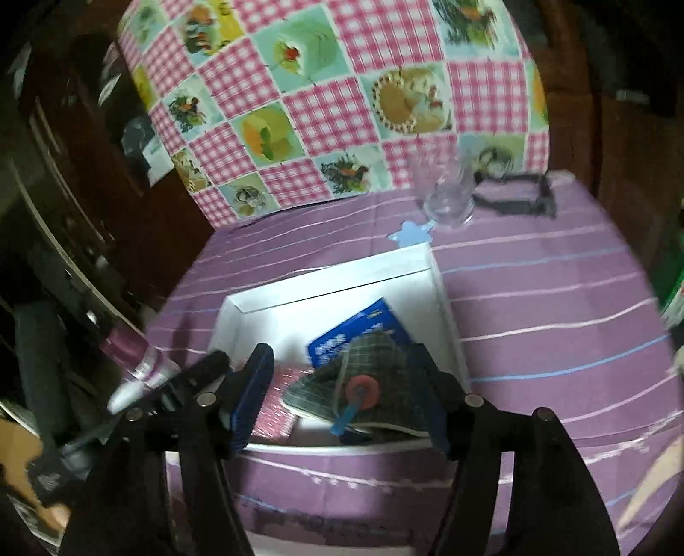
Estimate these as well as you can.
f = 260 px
camera to point (271, 354) distance pls
a. 165 millimetres
b. 74 millimetres
c. 111 millimetres
c. 111 millimetres

camera to point (248, 491) distance pls
a. 179 millimetres
b. 256 millimetres
a. 179 millimetres

camera to point (290, 142) distance pls
a. 235 millimetres
b. 406 millimetres
c. 136 millimetres
b. 406 millimetres

camera to point (195, 235) distance pls
a. 706 millimetres
b. 1056 millimetres
c. 1577 millimetres
a. 706 millimetres

camera to point (355, 317) distance pls
a. 137 millimetres
b. 560 millimetres
c. 277 millimetres
d. 67 millimetres
c. 277 millimetres

camera to point (198, 185) distance pls
a. 803 millimetres
b. 526 millimetres
c. 1227 millimetres
d. 1873 millimetres
b. 526 millimetres

